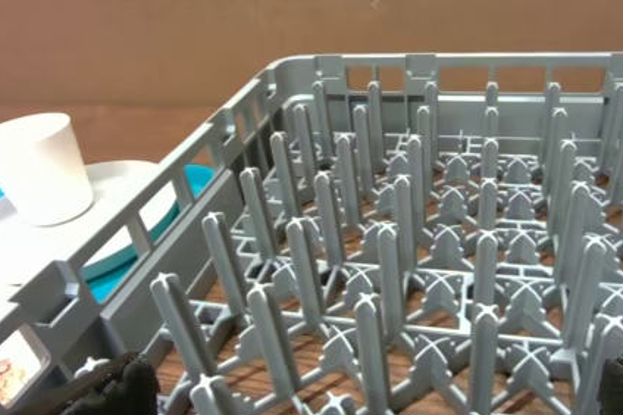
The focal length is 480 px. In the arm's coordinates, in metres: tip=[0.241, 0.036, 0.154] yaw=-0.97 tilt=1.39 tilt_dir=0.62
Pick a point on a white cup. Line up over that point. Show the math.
White cup: pixel (24, 149)
Where the gripper would land: below the image
Gap right in the image ≈ -0.300 m
Gap up in the image ≈ 0.282 m
Image right, in the arm's axes = (cos(yaw), sin(yaw)) = (cos(-0.97), sin(-0.97)) = (0.565, -0.825)
Image up, in the arm's axes = (-sin(yaw), cos(yaw)) = (0.825, 0.565)
Move = gap right × image right + gap up × image up = -0.300 × (0.565, -0.825) + 0.282 × (0.825, 0.565) = (0.063, 0.407) m
Target = tip + move = (0.241, 0.036) + (0.063, 0.407) = (0.304, 0.443) m
Length of the move = √(0.063² + 0.407²) = 0.412 m
Lined up to begin with (within 0.02 m)? 0.412 ≥ 0.02, so no
